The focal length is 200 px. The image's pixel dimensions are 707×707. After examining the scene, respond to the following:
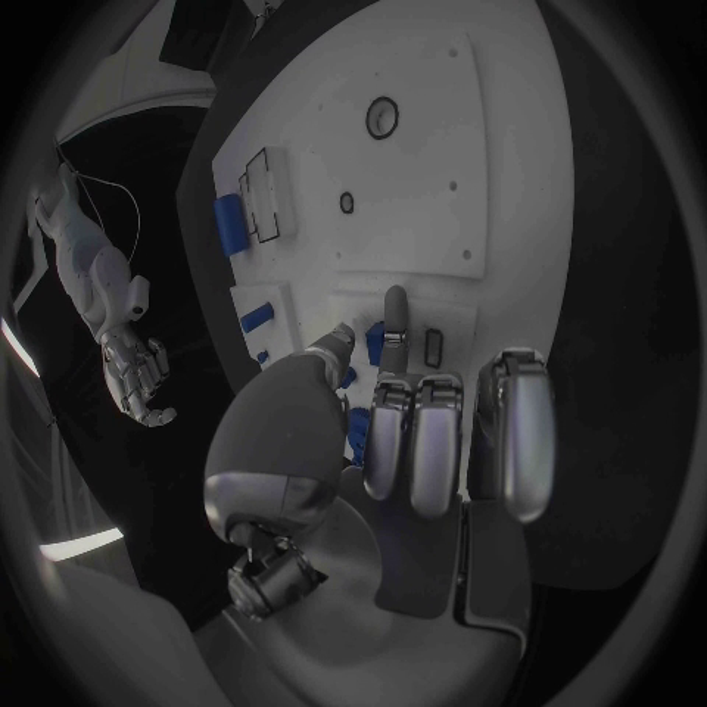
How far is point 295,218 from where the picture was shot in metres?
0.163

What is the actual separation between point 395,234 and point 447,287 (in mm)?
41

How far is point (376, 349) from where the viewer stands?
0.453ft

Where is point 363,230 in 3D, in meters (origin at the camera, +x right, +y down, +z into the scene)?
(0.004, -0.066, 0.124)

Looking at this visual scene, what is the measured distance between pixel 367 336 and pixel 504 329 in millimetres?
89

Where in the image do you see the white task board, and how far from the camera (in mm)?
(427,178), 88 mm

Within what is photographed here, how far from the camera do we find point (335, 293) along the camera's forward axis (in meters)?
0.165

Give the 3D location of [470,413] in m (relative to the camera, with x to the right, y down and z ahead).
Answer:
(0.088, 0.036, 0.139)

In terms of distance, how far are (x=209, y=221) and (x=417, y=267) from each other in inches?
14.89

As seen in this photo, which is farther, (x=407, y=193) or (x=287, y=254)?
(x=287, y=254)

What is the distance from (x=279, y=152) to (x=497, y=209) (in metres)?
0.170

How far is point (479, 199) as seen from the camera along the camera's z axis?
0.078 metres

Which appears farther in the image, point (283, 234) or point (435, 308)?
point (283, 234)

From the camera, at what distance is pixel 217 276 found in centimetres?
33.6

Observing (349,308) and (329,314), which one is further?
(329,314)

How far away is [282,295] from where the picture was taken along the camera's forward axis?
0.662 feet

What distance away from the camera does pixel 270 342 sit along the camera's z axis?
0.257 m

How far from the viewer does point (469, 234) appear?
8.9cm
